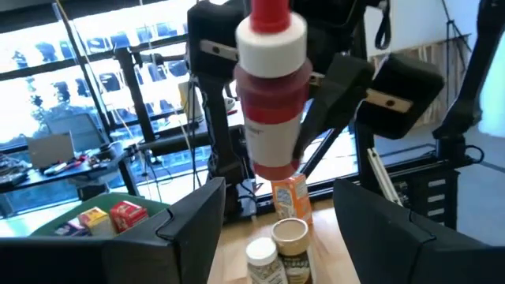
narrower than 4 inches, the white cap at (260,249)?
Answer:
Yep
Which is farther out, the white cap at (260,249) or the bottle at (272,71)?
Answer:
The white cap
What's the spatial distance between the bottle at (272,71) and the white cap at (260,249)?
Answer:
12.8 inches
